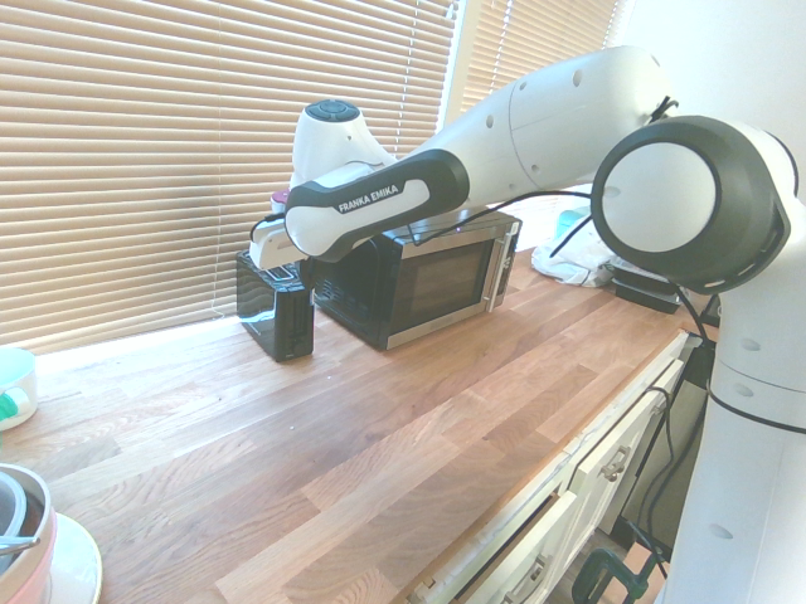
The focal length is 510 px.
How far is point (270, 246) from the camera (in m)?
0.726
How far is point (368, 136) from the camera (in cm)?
63.0
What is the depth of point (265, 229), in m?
0.716
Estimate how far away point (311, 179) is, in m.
0.662
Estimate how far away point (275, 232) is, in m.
0.716
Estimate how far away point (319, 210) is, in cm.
55.6
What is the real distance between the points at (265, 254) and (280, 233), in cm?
4.1
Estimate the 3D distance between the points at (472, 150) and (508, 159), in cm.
3.3
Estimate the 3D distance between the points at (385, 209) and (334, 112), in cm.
18.7
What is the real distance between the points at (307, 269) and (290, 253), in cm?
7.5
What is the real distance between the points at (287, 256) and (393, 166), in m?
0.326
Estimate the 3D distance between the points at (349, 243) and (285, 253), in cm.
22.8
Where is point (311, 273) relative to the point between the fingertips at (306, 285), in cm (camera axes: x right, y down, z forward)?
1.5, -1.8, -3.6
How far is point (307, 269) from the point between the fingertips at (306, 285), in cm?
5.7
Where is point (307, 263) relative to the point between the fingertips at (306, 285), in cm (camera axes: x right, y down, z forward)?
1.4, -3.3, -6.4
